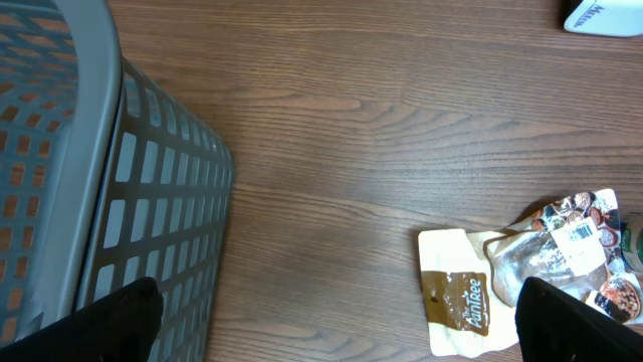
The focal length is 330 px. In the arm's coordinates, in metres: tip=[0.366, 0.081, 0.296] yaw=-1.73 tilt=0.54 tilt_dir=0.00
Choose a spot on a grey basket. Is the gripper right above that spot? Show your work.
Grey basket: pixel (117, 174)
Where the gripper would land: (345, 229)
Gap right in the image: about -0.110 m
Gap up in the image: about 0.042 m
Image right, in the arm's axes = (cos(yaw), sin(yaw)) = (cos(-1.73), sin(-1.73)) = (-0.159, -0.987)
Image up, in the arm's axes = (-sin(yaw), cos(yaw)) = (0.987, -0.159)
Move = gap right * image right + gap up * image up = -0.110 * (-0.159, -0.987) + 0.042 * (0.987, -0.159) = (0.059, 0.102) m
New position = tip + move = (0.366, 0.081) + (0.059, 0.102) = (0.425, 0.183) m
Length of the move = sqrt(0.059^2 + 0.102^2) = 0.118 m
Lined up (within 0.02 m)? 0.118 >= 0.02, so no
